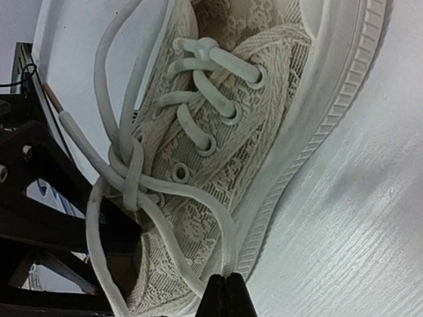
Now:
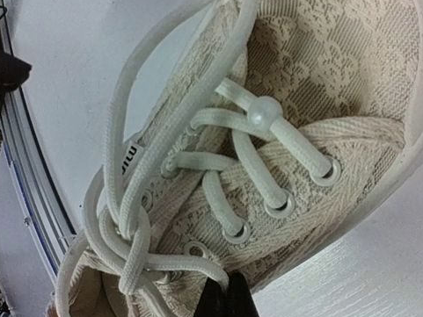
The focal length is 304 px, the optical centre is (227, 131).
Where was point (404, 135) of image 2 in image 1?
[306, 31]
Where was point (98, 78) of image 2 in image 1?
[119, 97]
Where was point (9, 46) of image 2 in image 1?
[44, 96]
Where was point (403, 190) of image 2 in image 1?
[364, 107]
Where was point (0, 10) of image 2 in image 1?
[31, 67]
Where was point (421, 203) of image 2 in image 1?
[384, 113]
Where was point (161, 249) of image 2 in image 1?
[154, 174]
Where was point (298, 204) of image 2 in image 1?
[244, 108]
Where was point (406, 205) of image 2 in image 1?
[371, 119]
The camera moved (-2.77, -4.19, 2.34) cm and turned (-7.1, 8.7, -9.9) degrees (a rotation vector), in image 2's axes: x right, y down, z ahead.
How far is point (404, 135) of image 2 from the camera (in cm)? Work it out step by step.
Same point in image 1: (306, 31)
Lens distortion: too large to triangulate
Depth by eye ~ 7.0 cm
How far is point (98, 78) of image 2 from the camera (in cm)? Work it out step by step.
Same point in image 1: (119, 97)
Lens distortion: too large to triangulate
Depth by eye ~ 22.2 cm
